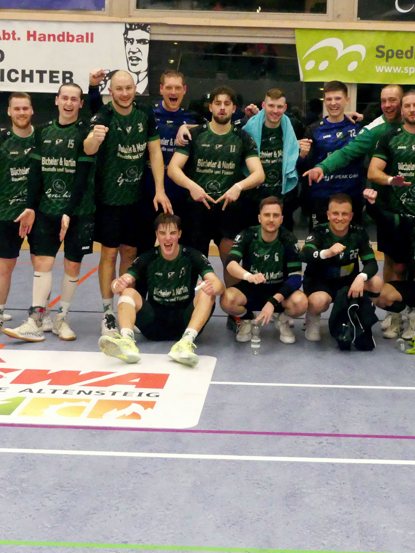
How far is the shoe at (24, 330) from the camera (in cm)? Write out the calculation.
Edge pixels: (3, 329), (44, 337)
Real size parallel to the image plane ~ 29.8 cm
Size in the image = sqrt((44 - 3)**2 + (337 - 329)**2) = 42 px
Focal length ~ 1000 px
Distance from the camera = focal length * real size / size in the image = 1000 * 29.8 / 42 = 709.5 cm
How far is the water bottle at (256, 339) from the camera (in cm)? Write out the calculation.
Edge pixels: (255, 321), (255, 354)
Real size parallel to the image plane ~ 23.2 cm
Size in the image = 354 - 321 = 33 px
Distance from the camera = focal length * real size / size in the image = 1000 * 23.2 / 33 = 703.0 cm
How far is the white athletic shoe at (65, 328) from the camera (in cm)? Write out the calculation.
Edge pixels: (56, 314), (70, 340)
Real size parallel to the image plane ~ 21.9 cm
Size in the image = sqrt((70 - 56)**2 + (340 - 314)**2) = 30 px
Distance from the camera = focal length * real size / size in the image = 1000 * 21.9 / 30 = 730.0 cm
